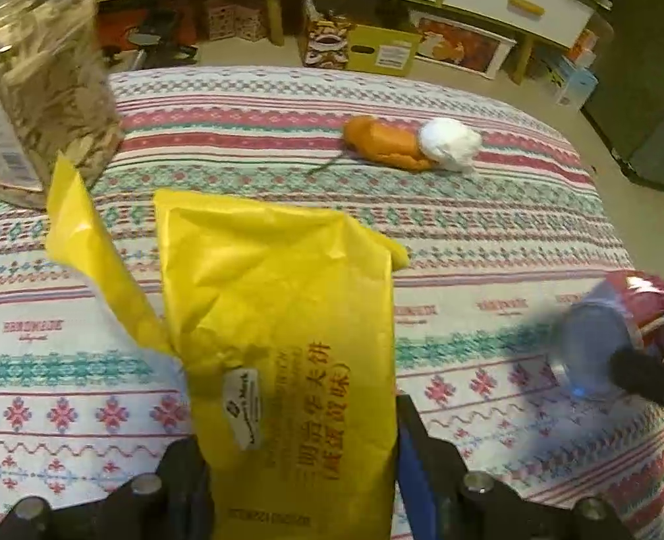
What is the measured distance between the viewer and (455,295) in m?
0.238

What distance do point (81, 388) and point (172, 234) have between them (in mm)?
123

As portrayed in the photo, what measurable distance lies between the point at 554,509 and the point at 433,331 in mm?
156

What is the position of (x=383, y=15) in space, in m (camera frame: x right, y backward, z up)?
(0.142, -0.916, 0.674)

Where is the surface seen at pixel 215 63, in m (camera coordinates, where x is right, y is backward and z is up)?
(-0.264, -0.842, 0.492)

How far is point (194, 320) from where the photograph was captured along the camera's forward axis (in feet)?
0.304

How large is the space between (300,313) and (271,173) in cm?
17.8

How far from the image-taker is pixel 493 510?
6.4 centimetres

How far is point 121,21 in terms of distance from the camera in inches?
28.12

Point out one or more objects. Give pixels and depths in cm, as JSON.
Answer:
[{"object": "yellow snack bag", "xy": [288, 366], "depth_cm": 9.9}, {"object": "patterned tablecloth", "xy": [493, 259], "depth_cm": 25.9}]

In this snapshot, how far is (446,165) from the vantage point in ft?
0.916

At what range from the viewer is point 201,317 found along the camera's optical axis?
0.306ft

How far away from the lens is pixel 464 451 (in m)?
0.188

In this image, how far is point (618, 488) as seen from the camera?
18.8cm

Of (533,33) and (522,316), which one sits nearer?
(522,316)

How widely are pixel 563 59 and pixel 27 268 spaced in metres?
1.435

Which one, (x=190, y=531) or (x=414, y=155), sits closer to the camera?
(x=190, y=531)

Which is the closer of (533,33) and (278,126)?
(278,126)
